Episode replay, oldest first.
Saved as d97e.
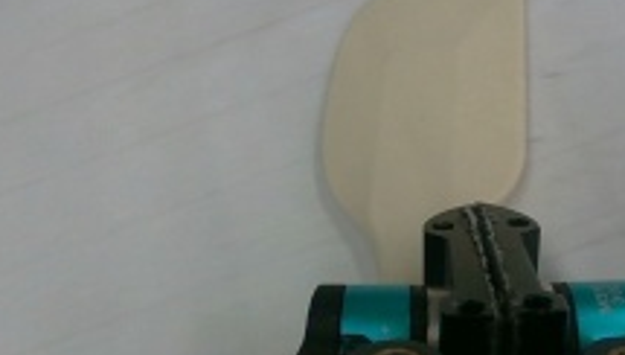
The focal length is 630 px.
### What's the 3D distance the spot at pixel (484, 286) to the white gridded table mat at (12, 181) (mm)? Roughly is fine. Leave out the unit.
116

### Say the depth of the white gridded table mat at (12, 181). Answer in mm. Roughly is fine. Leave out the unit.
151

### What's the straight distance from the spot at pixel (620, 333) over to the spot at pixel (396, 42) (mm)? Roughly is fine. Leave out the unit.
89

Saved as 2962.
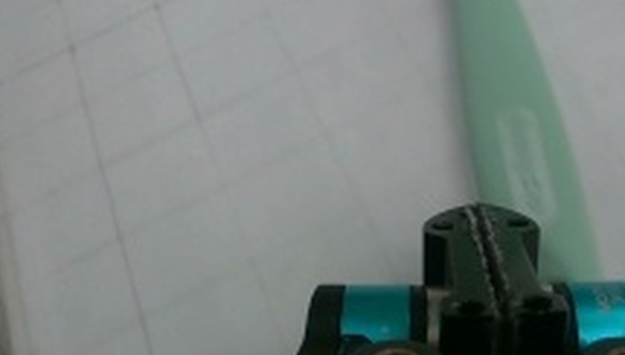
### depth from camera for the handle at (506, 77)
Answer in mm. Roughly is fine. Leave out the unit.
127

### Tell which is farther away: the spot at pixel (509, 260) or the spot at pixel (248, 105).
spot at pixel (248, 105)

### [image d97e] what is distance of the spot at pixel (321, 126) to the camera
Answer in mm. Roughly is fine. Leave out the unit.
135

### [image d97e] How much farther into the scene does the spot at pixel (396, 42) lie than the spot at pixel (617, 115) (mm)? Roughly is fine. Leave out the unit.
25

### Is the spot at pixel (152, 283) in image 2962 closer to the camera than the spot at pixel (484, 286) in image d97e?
no

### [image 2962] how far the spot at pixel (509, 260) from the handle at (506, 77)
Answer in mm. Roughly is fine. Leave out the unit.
61

